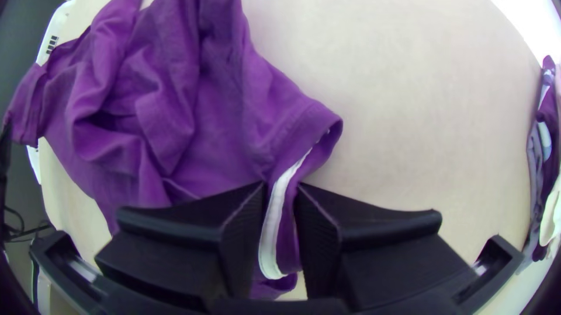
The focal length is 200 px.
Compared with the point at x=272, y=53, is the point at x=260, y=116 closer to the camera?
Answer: yes
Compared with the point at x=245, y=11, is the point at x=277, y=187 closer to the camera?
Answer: yes
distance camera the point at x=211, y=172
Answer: around 120 millimetres
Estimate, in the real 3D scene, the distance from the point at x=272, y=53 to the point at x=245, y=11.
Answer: around 45 millimetres
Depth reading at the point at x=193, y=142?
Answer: around 122 millimetres
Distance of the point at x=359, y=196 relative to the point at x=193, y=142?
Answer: around 115 millimetres
